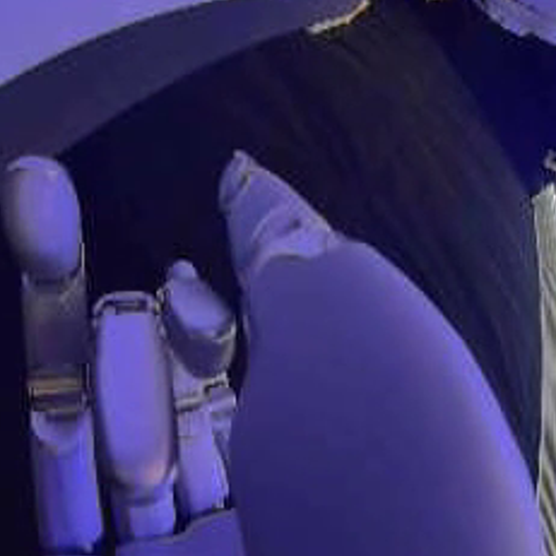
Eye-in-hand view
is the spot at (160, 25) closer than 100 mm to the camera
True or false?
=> False
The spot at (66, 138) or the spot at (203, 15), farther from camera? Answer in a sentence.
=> When the spot at (66, 138) and the spot at (203, 15) are compared by camera distance, the farther is the spot at (203, 15).
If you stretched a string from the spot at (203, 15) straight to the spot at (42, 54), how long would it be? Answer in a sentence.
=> Going straight from the spot at (203, 15) to the spot at (42, 54) covers 179 mm.
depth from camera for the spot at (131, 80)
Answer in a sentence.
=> The range from the camera to the spot at (131, 80) is 276 mm.
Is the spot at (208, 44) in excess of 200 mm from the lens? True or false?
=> True
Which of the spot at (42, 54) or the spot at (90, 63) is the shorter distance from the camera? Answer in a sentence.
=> Between the spot at (42, 54) and the spot at (90, 63), the one that comes first in depth is the spot at (42, 54).
